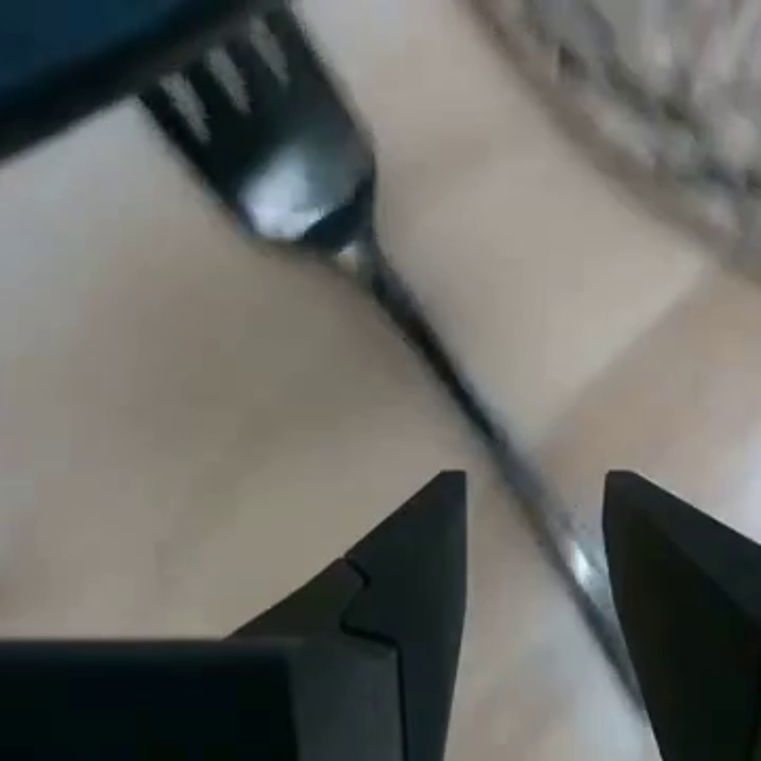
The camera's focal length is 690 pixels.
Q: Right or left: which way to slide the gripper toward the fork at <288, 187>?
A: Relative to the end effector, the fork at <288, 187> falls on the left.
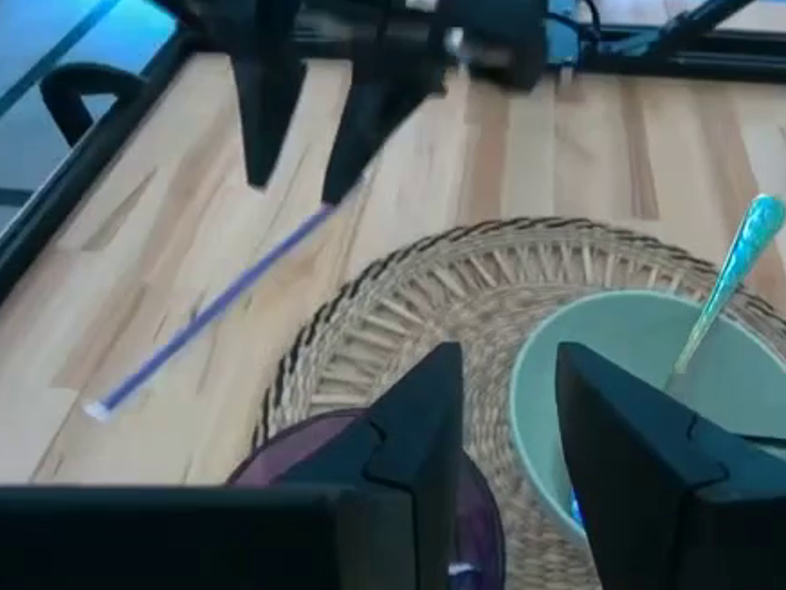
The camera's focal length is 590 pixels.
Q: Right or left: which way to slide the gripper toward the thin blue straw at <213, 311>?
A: Relative to the end effector, the thin blue straw at <213, 311> falls on the left.
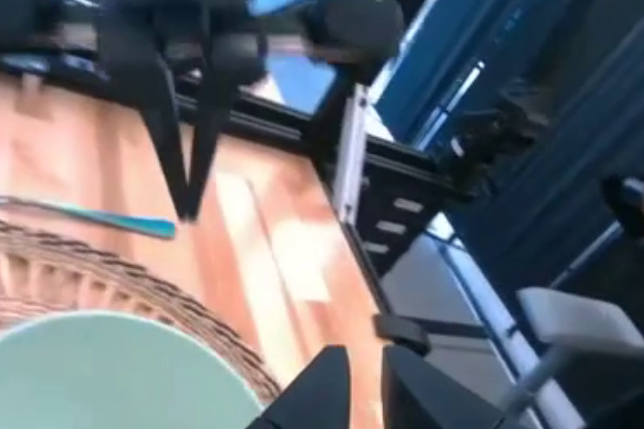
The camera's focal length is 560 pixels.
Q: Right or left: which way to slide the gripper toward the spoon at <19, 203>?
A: Relative to the end effector, the spoon at <19, 203> falls on the left.
